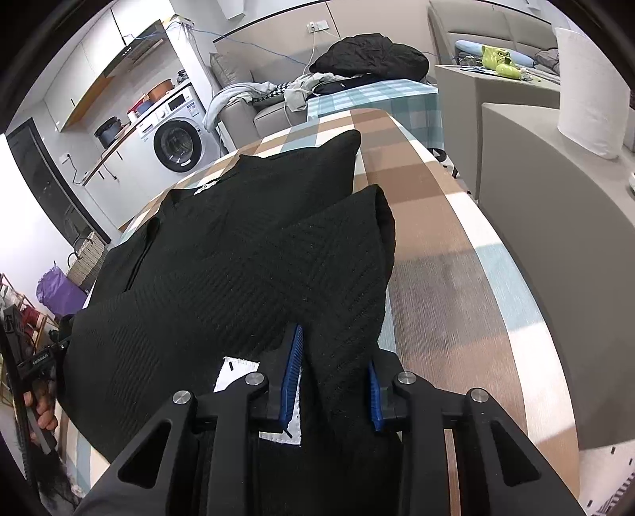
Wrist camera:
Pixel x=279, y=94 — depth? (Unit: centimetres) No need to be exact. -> The camera is 153cm from pixel x=279, y=94.
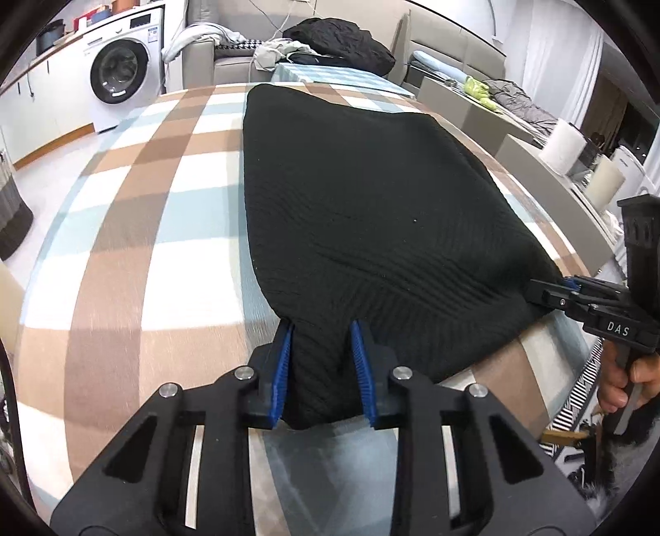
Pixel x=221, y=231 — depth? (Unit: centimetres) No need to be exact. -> The camera is 17cm from pixel x=221, y=231.
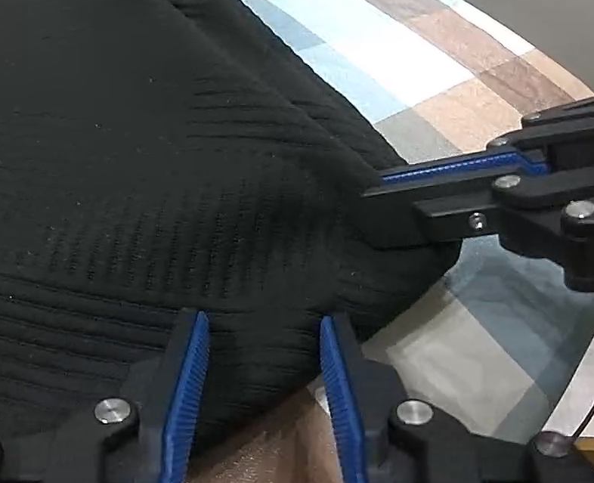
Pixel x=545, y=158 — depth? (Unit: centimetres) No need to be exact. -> The camera is 13cm from pixel x=545, y=158.
